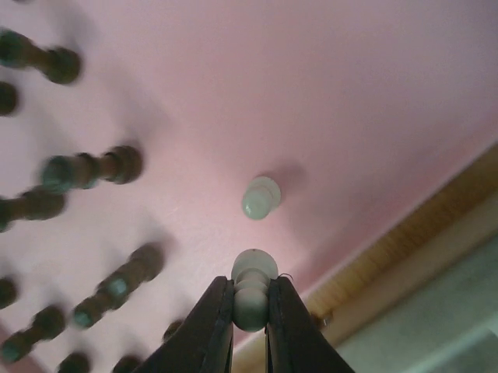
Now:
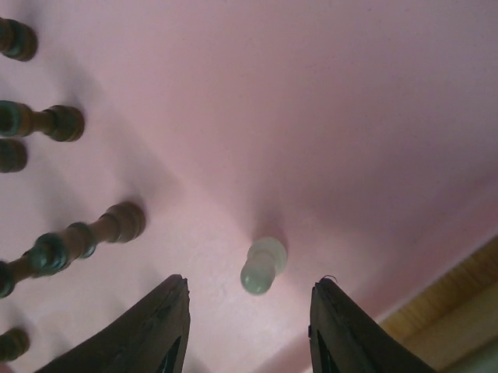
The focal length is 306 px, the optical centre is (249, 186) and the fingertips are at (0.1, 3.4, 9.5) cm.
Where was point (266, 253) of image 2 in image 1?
[263, 187]
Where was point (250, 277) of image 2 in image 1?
[251, 204]
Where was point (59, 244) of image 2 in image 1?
[70, 168]
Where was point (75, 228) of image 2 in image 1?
[83, 157]
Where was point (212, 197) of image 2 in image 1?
[208, 143]
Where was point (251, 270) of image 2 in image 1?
[251, 198]
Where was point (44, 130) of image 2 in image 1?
[42, 68]
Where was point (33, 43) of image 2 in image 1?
out of view
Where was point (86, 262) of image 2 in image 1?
[83, 204]
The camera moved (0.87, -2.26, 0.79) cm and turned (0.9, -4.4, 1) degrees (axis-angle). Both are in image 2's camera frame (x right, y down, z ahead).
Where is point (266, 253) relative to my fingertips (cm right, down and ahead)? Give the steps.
Match in image 1: (263, 187)
Lens distortion: small
With the camera's turn undone = (263, 187) rotated by (-0.9, 4.4, -1) degrees = (287, 191)
Shift in y = 191 - 253 = -62 px
Pixels from centre = 191 - 186 = 5 px
Depth = (focal length * move down - pixels from centre * move ahead) / shift = (306 * (-2.26) - 5 * 0.79) / (-62) = (-691.56 - 3.95) / (-62) = -695.51 / (-62) = 11.2 cm
Right of the camera = (x - centre x) * depth / focal length = (266 - 249) * 11.2 / 306 = 0.6 cm
Down from the camera = (y - centre y) * depth / focal length = (253 - 186) * 11.2 / 306 = 2.5 cm
From the fingertips = (right, down, depth) - fingertips = (0.6, 2.5, 11.2) - (0.1, 3.4, 9.5) = (0.5, -0.9, 1.7) cm
Is that point where the fingertips would close? no
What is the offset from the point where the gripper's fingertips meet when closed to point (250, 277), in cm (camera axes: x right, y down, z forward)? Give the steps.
Match in image 1: (251, 204)
Lens distortion: small
With the camera's turn undone = (251, 204) rotated by (-0.9, 4.4, -1) degrees = (275, 209)
Shift in y = 209 - 277 = -68 px
Pixels from centre = 209 - 186 = 23 px
Depth = (focal length * move down - pixels from centre * move ahead) / shift = (306 * (-2.26) - 23 * 0.79) / (-68) = (-691.56 - 18.17) / (-68) = -709.73 / (-68) = 10.4 cm
Right of the camera = (x - centre x) * depth / focal length = (250 - 249) * 10.4 / 306 = 0.0 cm
Down from the camera = (y - centre y) * depth / focal length = (277 - 186) * 10.4 / 306 = 3.1 cm
From the fingertips = (right, down, depth) - fingertips = (0.0, 3.1, 10.4) - (0.1, 3.4, 9.5) = (-0.1, -0.3, 0.9) cm
Is that point where the fingertips would close? maybe
